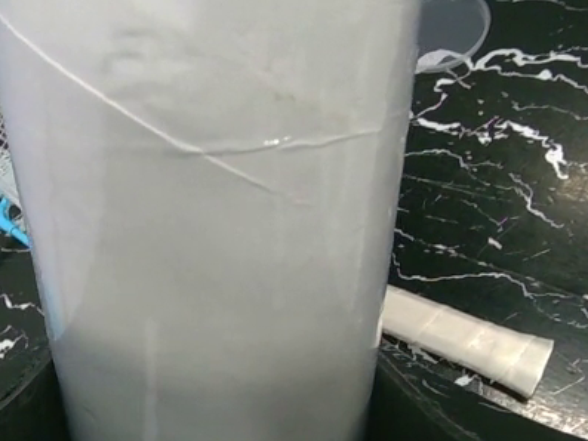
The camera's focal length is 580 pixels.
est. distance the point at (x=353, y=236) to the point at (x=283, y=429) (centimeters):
3.4
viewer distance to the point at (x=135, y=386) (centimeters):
8.6
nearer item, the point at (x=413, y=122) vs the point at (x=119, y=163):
point at (x=119, y=163)
